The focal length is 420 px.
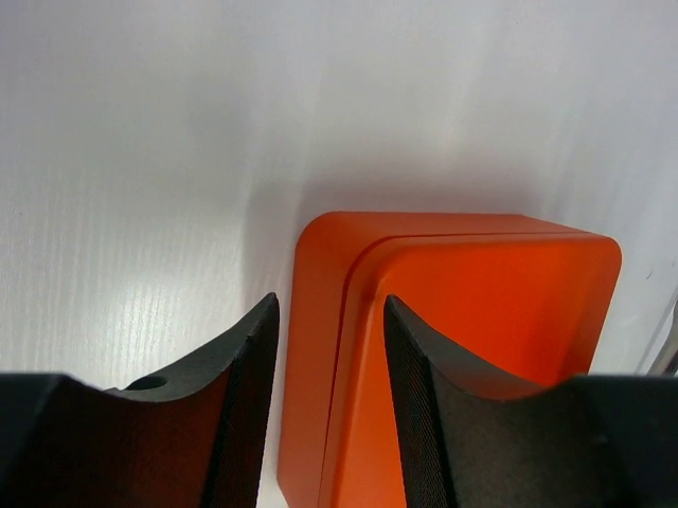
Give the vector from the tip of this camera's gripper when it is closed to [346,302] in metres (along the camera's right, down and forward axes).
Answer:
(0.006, 0.000, 0.016)

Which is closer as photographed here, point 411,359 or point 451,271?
point 411,359

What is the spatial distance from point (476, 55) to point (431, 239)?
0.407ft

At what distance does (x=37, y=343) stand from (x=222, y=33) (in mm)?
146

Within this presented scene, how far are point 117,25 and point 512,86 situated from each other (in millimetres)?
210

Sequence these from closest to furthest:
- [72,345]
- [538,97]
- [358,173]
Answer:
[72,345]
[358,173]
[538,97]

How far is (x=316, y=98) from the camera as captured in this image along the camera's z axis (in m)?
0.193

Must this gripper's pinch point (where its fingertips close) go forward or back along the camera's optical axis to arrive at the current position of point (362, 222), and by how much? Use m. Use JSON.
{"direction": "forward", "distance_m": 0.045}

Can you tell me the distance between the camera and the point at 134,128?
161 millimetres

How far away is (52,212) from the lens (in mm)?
156

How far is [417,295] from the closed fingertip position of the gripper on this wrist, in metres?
0.039

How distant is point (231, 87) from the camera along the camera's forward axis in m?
0.174

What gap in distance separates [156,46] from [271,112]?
0.168 ft

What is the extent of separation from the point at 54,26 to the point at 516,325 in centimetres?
22.6

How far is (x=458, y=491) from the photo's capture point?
0.066 meters

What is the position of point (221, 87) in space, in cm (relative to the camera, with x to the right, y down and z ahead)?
(-4.9, -7.1, 17.2)

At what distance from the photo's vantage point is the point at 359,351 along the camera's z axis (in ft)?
0.531

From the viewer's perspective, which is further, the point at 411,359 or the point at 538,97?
the point at 538,97

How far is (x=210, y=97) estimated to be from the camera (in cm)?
17.1

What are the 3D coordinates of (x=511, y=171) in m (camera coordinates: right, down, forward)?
(0.111, -0.055, 0.268)

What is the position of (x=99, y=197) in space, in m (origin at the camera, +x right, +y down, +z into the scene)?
(-0.095, -0.023, 0.162)

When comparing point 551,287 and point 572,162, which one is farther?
point 572,162

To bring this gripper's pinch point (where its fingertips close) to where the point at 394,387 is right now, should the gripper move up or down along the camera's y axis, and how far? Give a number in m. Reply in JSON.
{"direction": "down", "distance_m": 0.018}

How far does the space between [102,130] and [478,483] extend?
168 millimetres

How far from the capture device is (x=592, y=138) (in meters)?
0.299

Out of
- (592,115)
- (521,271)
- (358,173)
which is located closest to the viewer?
(521,271)

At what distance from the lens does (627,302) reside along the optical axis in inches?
15.46
